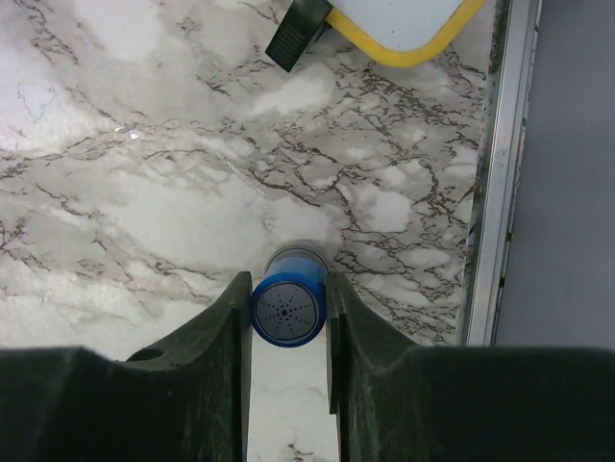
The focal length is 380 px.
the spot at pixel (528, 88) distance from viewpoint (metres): 0.20
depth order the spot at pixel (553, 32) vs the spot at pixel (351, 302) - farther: spot at pixel (553, 32)
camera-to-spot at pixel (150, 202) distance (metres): 0.19
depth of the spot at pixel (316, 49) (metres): 0.17
